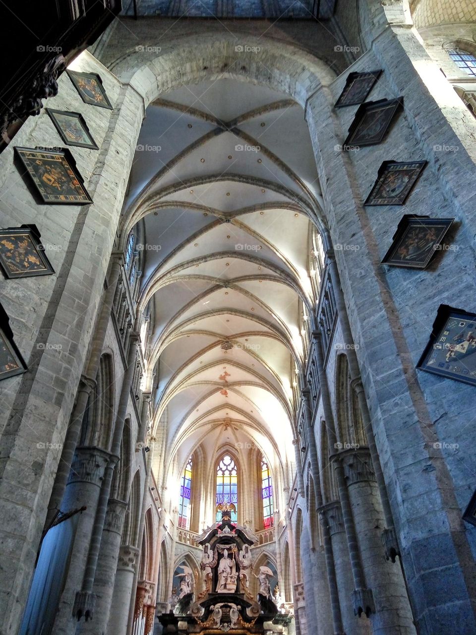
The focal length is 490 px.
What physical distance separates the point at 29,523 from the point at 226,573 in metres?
18.7

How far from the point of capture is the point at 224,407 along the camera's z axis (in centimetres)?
3125

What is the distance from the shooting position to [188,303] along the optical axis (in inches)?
893

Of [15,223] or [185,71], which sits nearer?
[15,223]

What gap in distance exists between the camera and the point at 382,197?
8414 millimetres

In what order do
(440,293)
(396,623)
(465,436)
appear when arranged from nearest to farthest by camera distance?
(465,436) → (440,293) → (396,623)

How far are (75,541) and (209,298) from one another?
45.0 ft

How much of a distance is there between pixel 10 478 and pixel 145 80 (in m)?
10.4

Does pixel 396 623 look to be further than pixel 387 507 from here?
Yes

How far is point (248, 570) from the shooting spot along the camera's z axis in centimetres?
2427

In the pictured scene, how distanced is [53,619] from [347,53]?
14415 millimetres

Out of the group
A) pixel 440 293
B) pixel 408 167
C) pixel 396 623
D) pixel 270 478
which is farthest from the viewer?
pixel 270 478

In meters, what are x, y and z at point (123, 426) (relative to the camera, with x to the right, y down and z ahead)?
(-3.54, 3.38, 15.30)

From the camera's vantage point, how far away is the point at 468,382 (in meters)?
5.79

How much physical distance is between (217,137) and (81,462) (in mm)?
11128

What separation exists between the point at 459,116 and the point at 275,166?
30.6ft

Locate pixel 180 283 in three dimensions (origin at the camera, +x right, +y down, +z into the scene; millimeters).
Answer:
(-2592, -1524, 22172)

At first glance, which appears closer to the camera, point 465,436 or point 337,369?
point 465,436

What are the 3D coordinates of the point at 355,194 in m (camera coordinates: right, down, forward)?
(2.15, -2.24, 9.00)

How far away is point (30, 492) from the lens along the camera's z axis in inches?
216

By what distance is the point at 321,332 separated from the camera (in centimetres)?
1711

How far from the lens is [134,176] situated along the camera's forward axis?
16.5 metres

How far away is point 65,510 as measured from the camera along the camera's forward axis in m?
11.5
